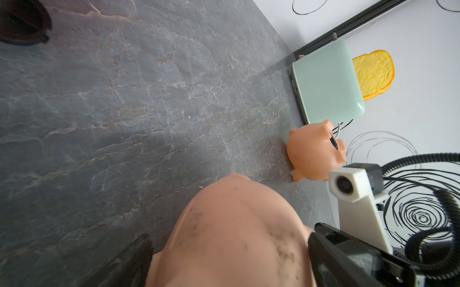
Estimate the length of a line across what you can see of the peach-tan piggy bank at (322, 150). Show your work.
Real size ≈ 11.6 cm
Edges: (289, 158), (345, 146)
Size in the image = √((345 − 289)² + (158 − 146)²) = 57 px
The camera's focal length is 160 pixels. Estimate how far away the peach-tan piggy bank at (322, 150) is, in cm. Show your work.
Distance from the camera = focal length × real size / size in the image = 160 × 11.6 / 57 = 32.6 cm
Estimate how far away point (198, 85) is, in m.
0.198
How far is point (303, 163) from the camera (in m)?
0.338
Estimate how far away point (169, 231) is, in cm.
13.4
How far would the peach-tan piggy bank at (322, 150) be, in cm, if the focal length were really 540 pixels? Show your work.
Distance from the camera = focal length × real size / size in the image = 540 × 11.6 / 57 = 109.9 cm
